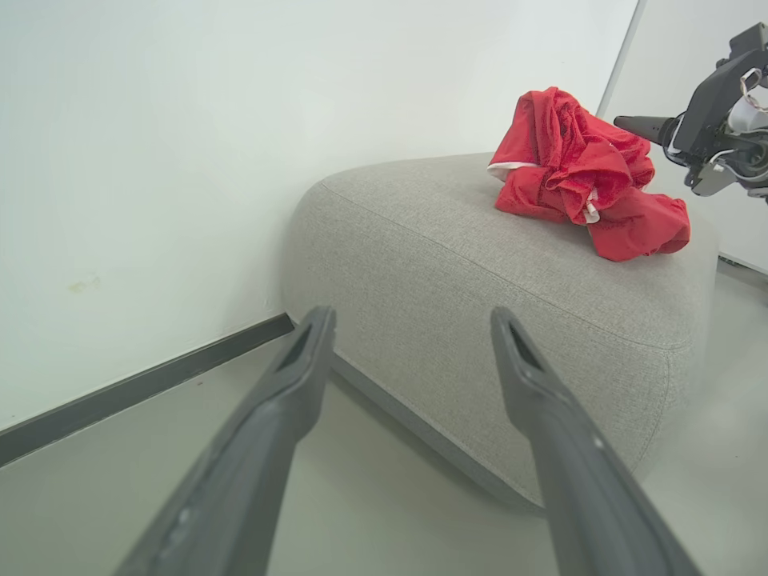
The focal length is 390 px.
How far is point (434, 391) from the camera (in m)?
0.482
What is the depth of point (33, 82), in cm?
32.0
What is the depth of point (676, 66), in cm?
123.1
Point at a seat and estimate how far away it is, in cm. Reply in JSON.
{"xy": [455, 264], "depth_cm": 43.9}
